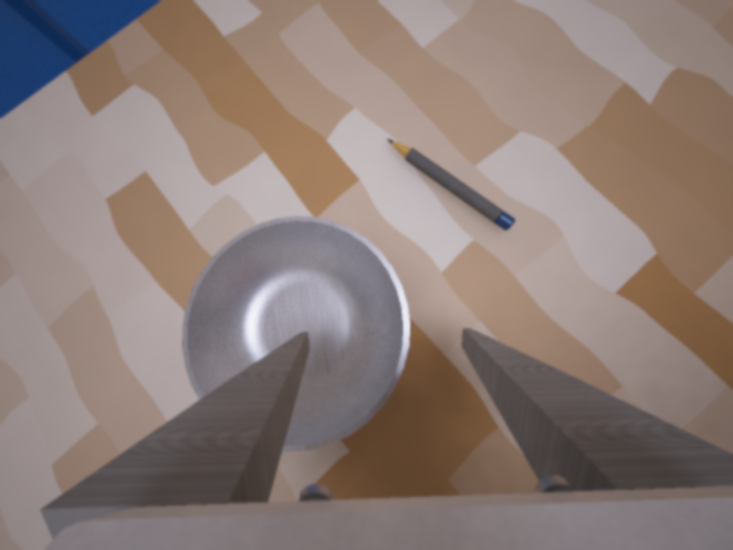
The depth of the bowl located at column 294, row 297 is 0.185m.
In this image, the depth of point column 122, row 287 is roughly 0.198m.
In camera coordinates, point column 720, row 106 has a depth of 0.191m.
Judging by eye, point column 106, row 377 is 0.188m from the camera.
In the real scene, the bowl located at column 294, row 297 and point column 20, row 47 are separated by 2.188m, point to point.
